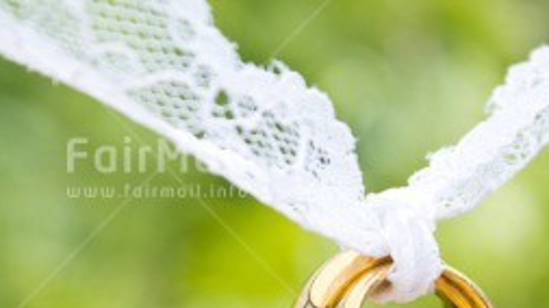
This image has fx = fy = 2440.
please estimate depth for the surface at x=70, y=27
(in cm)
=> about 26 centimetres
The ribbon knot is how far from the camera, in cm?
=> about 26 centimetres
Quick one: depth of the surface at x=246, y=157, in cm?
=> about 27 centimetres
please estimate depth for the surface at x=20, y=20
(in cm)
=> about 25 centimetres
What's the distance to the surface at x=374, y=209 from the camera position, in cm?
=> about 27 centimetres
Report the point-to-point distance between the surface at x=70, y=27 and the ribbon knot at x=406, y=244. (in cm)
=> about 4 centimetres
